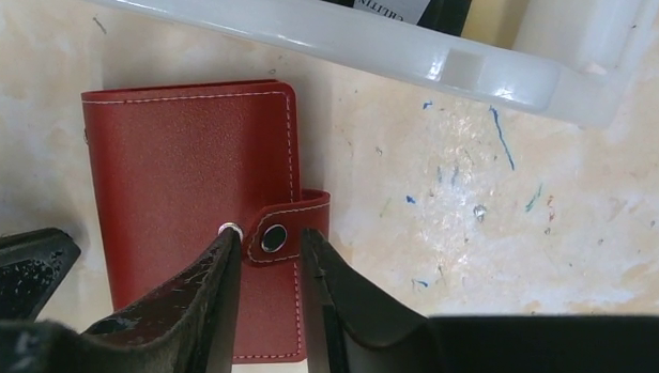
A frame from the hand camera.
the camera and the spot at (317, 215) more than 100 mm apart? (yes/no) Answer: Yes.
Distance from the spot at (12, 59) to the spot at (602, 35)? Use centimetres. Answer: 19.7 cm.
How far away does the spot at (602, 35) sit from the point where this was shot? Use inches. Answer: 4.8 in.
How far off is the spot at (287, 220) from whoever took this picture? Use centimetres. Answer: 15.8 cm.
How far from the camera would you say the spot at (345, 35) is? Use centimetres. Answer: 8.8 cm.
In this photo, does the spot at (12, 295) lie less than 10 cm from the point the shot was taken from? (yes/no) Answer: No.
